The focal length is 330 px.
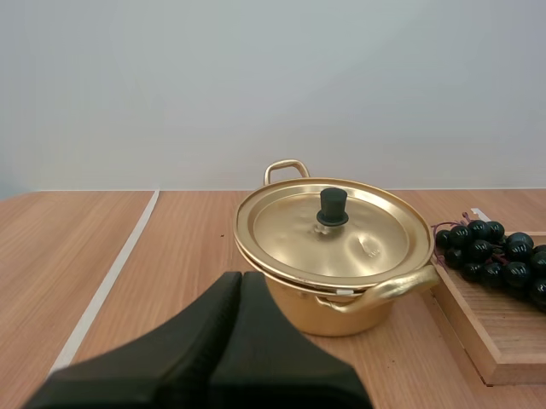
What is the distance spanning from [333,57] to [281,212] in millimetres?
223

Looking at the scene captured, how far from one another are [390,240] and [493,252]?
4.73 inches

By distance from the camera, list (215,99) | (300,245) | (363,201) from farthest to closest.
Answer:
(215,99), (363,201), (300,245)

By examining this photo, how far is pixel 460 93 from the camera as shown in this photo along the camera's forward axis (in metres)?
0.435

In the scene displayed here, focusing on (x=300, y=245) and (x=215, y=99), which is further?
(x=215, y=99)

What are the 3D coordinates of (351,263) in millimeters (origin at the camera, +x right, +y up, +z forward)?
(54, -44, 244)

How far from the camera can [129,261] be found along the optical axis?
0.351 metres

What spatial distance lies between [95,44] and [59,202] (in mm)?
217

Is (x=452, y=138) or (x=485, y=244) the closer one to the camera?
(x=485, y=244)

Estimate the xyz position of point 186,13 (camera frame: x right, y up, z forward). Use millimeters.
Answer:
(-106, 218, 375)

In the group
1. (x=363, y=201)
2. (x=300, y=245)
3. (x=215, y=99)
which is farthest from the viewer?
(x=215, y=99)

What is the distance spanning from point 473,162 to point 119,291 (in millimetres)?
494

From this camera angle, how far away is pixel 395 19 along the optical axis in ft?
1.268

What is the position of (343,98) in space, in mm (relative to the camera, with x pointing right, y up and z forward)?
(84, 138, 433)

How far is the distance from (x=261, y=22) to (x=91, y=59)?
20.9 centimetres

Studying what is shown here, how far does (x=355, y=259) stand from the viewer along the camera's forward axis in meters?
0.248

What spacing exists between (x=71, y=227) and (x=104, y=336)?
19.2 centimetres

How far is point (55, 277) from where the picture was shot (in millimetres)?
326

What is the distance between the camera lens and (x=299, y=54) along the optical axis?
15.86 inches

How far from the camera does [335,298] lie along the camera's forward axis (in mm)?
222

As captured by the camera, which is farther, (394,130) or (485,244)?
(394,130)

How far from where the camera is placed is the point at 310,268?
241 mm

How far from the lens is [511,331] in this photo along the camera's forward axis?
26.9cm
